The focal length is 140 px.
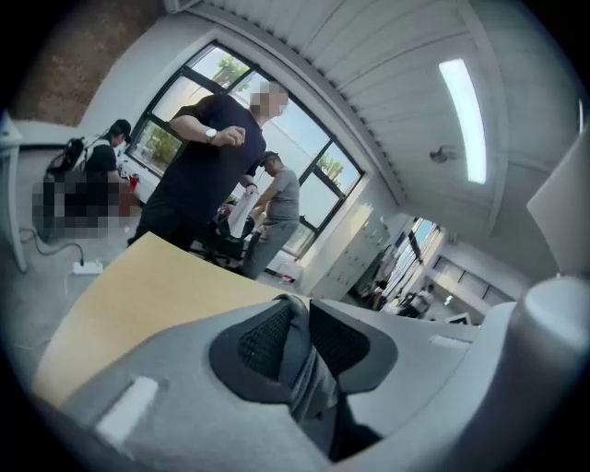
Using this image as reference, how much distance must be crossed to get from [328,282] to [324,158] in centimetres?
203.3

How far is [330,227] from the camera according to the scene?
7.951 ft

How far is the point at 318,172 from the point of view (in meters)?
2.154

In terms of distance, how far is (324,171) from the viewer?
221.2 cm

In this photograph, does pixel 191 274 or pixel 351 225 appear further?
pixel 351 225

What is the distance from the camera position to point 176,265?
356 millimetres

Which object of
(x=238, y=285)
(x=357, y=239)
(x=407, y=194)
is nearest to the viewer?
(x=238, y=285)

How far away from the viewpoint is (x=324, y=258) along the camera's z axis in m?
2.161

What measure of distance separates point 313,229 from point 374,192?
133.0cm

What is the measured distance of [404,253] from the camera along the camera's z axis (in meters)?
4.084

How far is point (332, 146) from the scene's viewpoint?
2.077 metres

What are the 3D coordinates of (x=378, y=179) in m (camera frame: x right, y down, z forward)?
(1.506, -0.976, 2.247)

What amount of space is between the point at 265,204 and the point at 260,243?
1.289 ft

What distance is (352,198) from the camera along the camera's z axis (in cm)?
232.4

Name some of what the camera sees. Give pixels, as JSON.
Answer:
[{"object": "grey cloth", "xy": [309, 388]}]

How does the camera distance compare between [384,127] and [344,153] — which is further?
[344,153]

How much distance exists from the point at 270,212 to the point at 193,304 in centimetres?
108.6

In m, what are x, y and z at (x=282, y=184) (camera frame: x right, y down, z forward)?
(-0.128, -0.439, 1.239)
